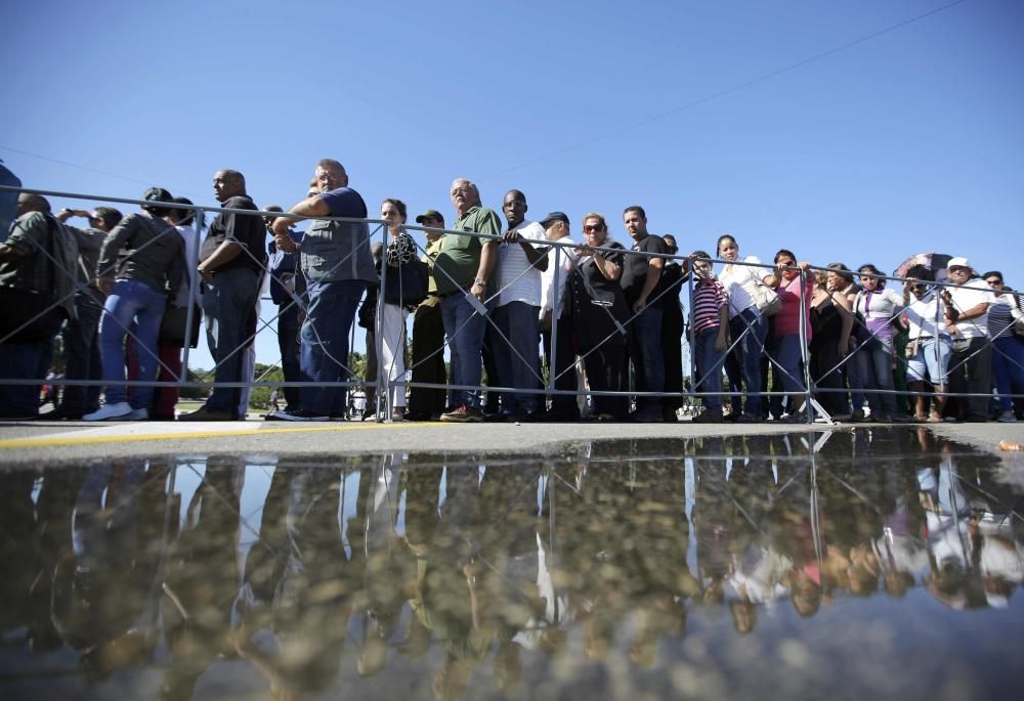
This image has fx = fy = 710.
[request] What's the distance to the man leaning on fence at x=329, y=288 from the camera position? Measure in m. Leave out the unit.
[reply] 4.79
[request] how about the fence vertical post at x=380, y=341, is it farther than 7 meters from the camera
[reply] no
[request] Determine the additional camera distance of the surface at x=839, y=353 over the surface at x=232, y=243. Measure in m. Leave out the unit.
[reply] 1.84
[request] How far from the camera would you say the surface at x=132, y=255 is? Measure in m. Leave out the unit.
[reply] 4.72
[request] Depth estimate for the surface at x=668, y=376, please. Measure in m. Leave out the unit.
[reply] 5.83
